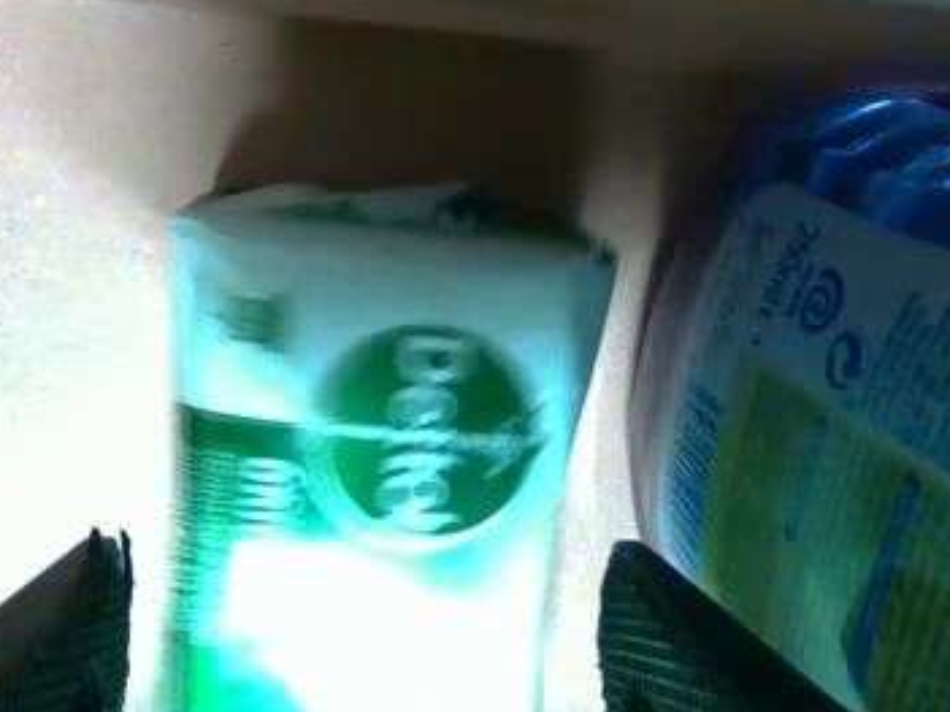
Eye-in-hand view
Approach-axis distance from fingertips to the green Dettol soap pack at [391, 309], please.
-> 1.0 inches
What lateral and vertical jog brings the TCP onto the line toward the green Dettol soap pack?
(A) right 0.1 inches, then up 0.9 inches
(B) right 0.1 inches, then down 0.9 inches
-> (A) right 0.1 inches, then up 0.9 inches
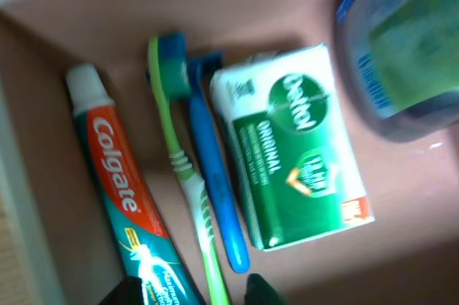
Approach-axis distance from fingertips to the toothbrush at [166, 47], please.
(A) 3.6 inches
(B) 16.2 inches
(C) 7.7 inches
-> (A) 3.6 inches
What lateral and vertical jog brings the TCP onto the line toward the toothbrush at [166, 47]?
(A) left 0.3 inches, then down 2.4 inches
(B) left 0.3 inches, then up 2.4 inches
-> (B) left 0.3 inches, then up 2.4 inches
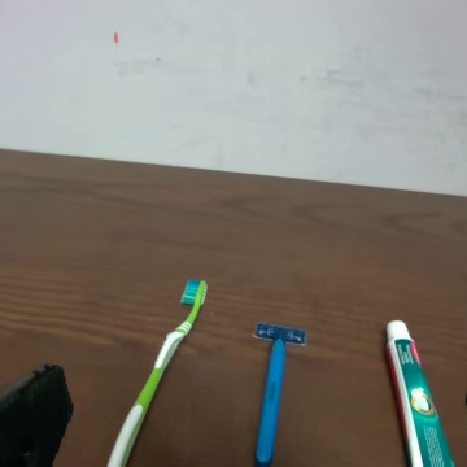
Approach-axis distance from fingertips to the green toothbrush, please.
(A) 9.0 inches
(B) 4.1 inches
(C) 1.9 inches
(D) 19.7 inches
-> (A) 9.0 inches
